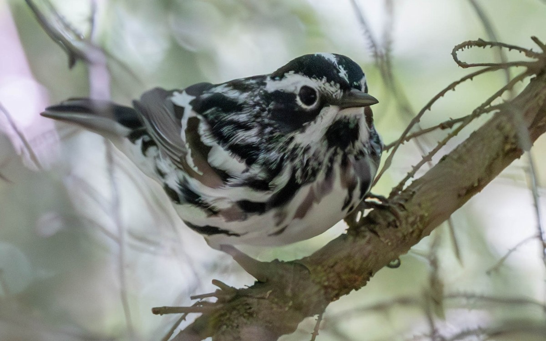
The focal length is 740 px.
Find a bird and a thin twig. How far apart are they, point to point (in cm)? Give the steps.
Bird: at (251, 149), depth ~ 23.2 cm
Thin twig: at (424, 109), depth ~ 22.2 cm
Offset in the image plane ~ 5.3 cm
Depth offset = 23.2 - 22.2 = 1.0 cm
Straight-line distance = sqrt(offset in the image plane**2 + depth offset**2) = sqrt(5.3**2 + 1.0**2) = 5.4 cm
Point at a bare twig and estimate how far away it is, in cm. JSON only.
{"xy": [459, 129], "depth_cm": 22.4}
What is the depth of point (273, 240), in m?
0.224
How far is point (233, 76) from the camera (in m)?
0.228
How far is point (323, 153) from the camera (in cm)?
22.9
